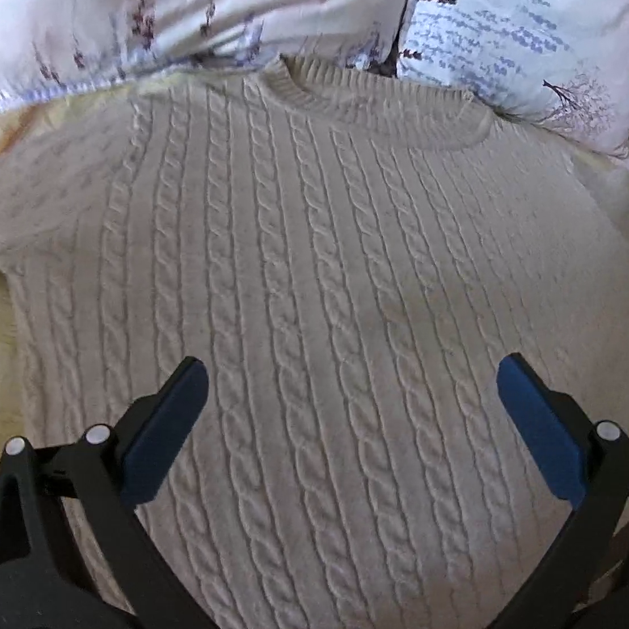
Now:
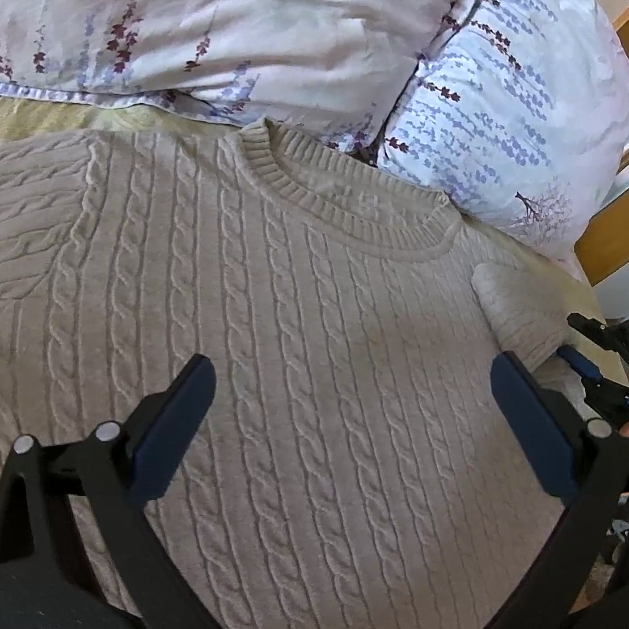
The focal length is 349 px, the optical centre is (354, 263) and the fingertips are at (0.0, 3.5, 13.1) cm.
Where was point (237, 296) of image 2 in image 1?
[267, 184]
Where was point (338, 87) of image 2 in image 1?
[336, 14]
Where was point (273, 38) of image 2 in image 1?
out of view
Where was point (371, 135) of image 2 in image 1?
[384, 51]
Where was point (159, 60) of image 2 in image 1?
[177, 31]
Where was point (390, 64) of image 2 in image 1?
out of view
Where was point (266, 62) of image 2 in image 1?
[267, 9]
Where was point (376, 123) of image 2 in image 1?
[386, 40]
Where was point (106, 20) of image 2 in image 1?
[125, 13]
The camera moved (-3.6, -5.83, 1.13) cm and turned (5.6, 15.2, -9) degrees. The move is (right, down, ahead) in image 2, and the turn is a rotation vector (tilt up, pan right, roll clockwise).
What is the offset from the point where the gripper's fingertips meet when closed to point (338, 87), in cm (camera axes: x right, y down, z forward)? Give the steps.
In image 1: (336, 14)
Lens distortion: too large to triangulate
Depth ≈ 23.9 cm
Right of the camera ≈ -1.2 cm
Down from the camera ≈ -13.3 cm
From the fingertips = (right, down, depth) - fingertips = (-1.2, -13.3, 23.9) - (0.0, 3.5, 13.1) = (-1.2, -16.8, 10.8) cm
Is that point where the fingertips would close? no
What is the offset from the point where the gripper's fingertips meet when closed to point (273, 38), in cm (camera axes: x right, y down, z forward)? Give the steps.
In image 1: out of view, so can't triangulate
Depth ≈ 19.7 cm
Right of the camera ≈ -5.5 cm
Down from the camera ≈ -15.3 cm
From the fingertips = (right, down, depth) - fingertips = (-5.5, -15.3, 19.7) - (0.0, 3.5, 13.1) = (-5.5, -18.8, 6.6) cm
Is that point where the fingertips would close? no
